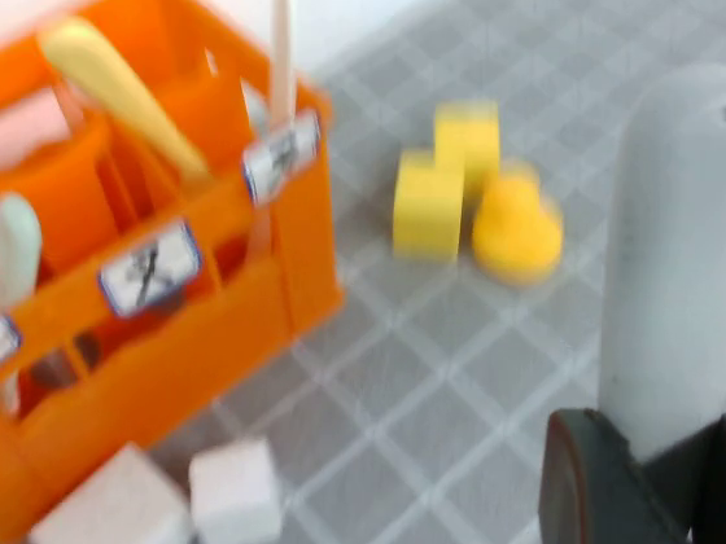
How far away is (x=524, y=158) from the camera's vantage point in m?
0.531

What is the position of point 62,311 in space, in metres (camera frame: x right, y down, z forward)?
(-0.113, 0.015, 0.295)

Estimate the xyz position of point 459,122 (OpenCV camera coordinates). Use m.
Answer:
(0.060, -0.094, 0.490)

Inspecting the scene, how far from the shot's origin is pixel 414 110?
22.25 inches

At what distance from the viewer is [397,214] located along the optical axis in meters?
0.453

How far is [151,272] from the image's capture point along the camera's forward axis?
31.5cm

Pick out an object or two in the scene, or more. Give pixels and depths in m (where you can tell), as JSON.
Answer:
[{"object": "yellow utensil", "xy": [113, 83]}, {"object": "orange holder", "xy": [199, 329], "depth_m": 0.373}, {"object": "fork", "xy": [690, 251]}]

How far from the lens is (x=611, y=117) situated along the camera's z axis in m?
0.550

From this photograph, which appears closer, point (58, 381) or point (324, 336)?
point (58, 381)

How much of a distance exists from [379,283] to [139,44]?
18.8 cm

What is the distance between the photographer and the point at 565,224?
494 mm

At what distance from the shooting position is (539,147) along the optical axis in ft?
1.763

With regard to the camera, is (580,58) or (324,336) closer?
(324,336)

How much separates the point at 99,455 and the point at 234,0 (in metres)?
0.305

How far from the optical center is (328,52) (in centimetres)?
60.8

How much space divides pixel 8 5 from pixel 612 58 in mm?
410

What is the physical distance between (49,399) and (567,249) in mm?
307
